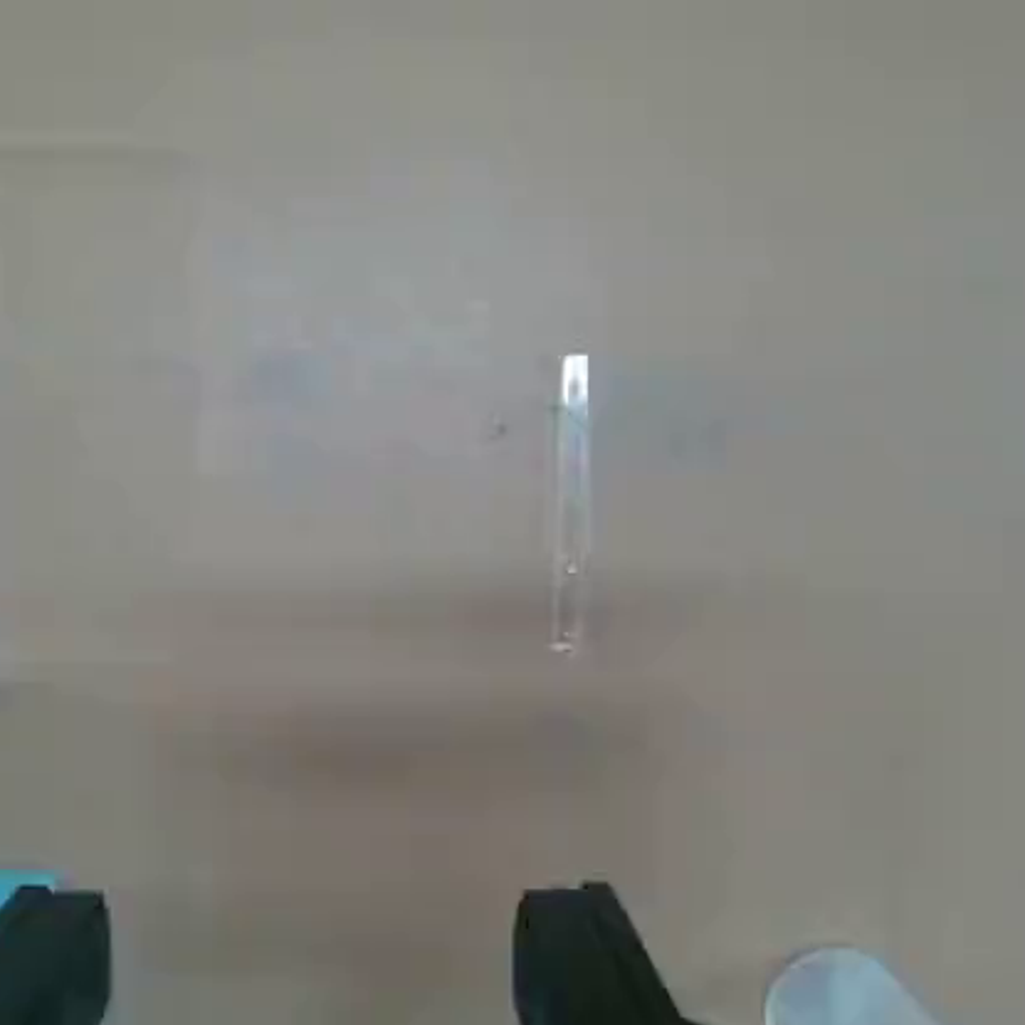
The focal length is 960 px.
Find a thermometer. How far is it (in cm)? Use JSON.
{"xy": [569, 507], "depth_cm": 56.1}
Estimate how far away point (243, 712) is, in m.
0.583
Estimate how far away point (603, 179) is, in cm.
53.0
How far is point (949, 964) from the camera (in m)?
0.609
